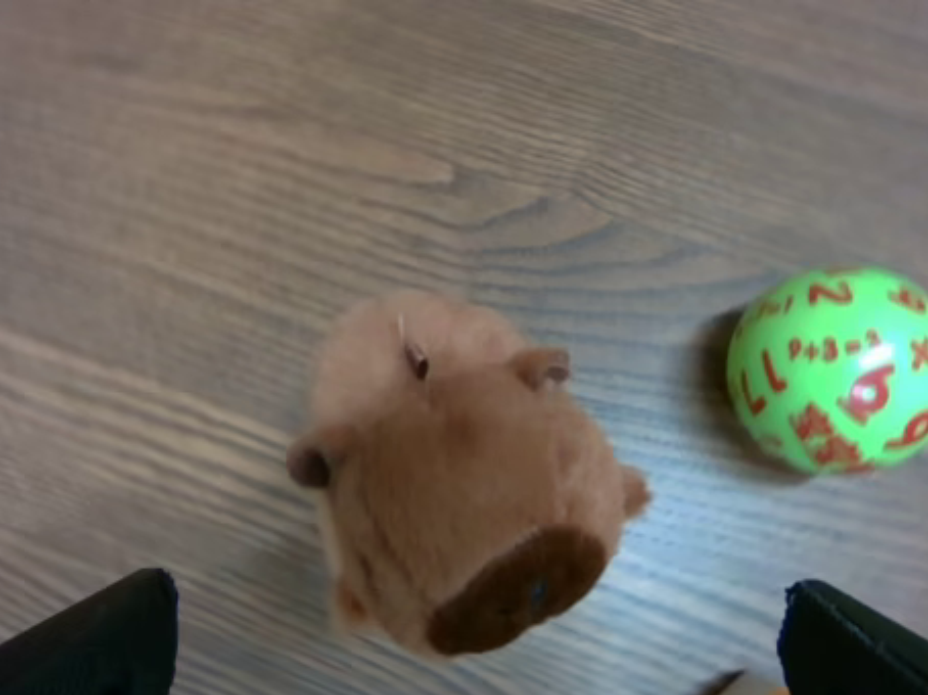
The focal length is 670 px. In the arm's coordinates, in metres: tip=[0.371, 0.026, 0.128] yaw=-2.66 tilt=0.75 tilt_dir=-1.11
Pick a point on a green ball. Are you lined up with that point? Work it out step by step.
Green ball: pixel (843, 354)
Where the gripper would land if lowered vertically: (475, 596)
Gap right in the image ≈ 0.101 m
Gap up in the image ≈ 0.062 m
Image right, in the arm's axes = (cos(yaw), sin(yaw)) = (cos(-2.66), sin(-2.66)) = (-0.886, -0.463)
Image up, in the arm's axes = (-sin(yaw), cos(yaw)) = (0.463, -0.886)
Move = gap right · image right + gap up · image up = 0.101 · (-0.886, -0.463) + 0.062 · (0.463, -0.886) = (-0.061, -0.102) m
New position = tip + move = (0.371, 0.026) + (-0.061, -0.102) = (0.310, -0.076) m
Distance to move = √((-0.061)² + (-0.102)²) = 0.119 m
Lined up (within 0.02 m)? 0.119 ≥ 0.02, so no
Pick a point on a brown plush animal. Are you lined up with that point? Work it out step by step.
Brown plush animal: pixel (479, 499)
Where the gripper would land if lowered vertically: (475, 596)
Gap right in the image ≈ 0.000 m
Gap up in the image ≈ 0.018 m
Image right, in the arm's axes = (cos(yaw), sin(yaw)) = (cos(-2.66), sin(-2.66)) = (-0.886, -0.463)
Image up, in the arm's axes = (-sin(yaw), cos(yaw)) = (0.463, -0.886)
Move = gap right · image right + gap up · image up = 0.000 · (-0.886, -0.463) + 0.018 · (0.463, -0.886) = (0.008, -0.016) m
New position = tip + move = (0.371, 0.026) + (0.008, -0.016) = (0.379, 0.010) m
Distance to move = √(0.008² + (-0.016)²) = 0.018 m
Lined up (within 0.02 m)? 0.018 < 0.02, so yes
